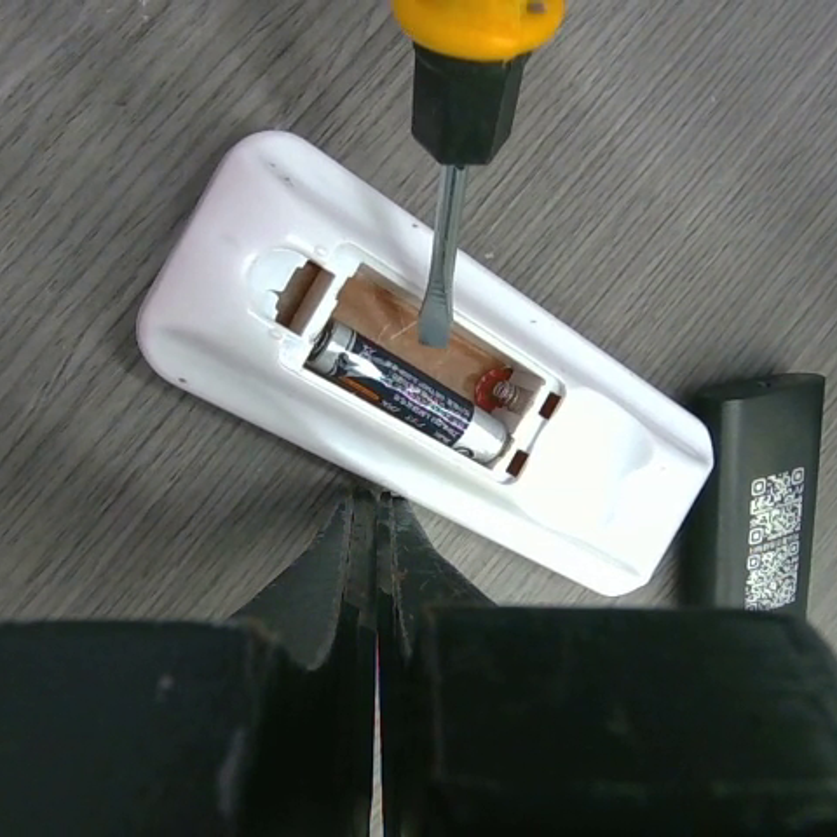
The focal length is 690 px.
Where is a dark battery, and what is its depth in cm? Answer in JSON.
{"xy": [358, 365], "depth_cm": 12.7}
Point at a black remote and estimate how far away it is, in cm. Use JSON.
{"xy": [748, 530], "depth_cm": 17.6}
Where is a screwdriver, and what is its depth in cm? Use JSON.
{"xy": [475, 44], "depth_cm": 7.3}
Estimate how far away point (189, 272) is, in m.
0.113
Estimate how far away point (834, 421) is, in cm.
20.1
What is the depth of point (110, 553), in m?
0.136
